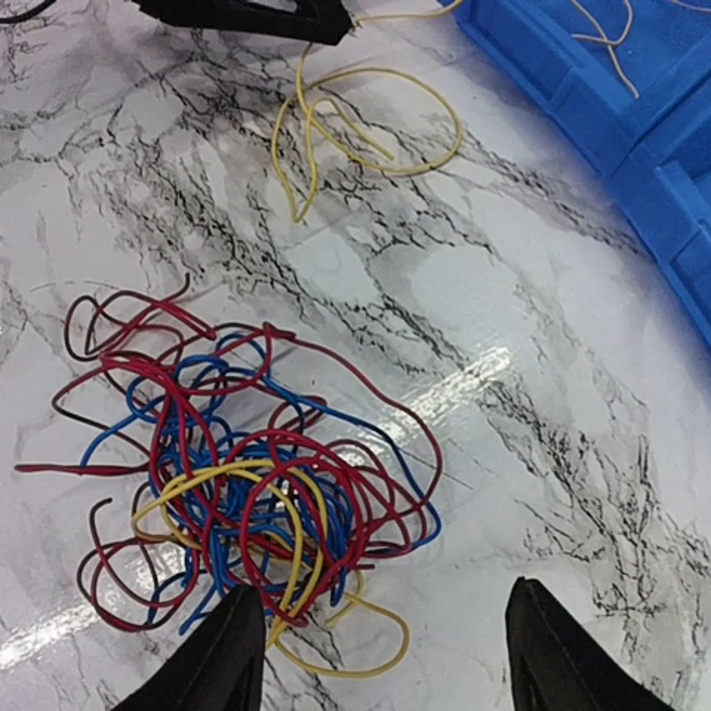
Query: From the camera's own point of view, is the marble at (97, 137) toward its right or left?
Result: left
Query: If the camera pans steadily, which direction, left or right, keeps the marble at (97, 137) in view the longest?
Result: left
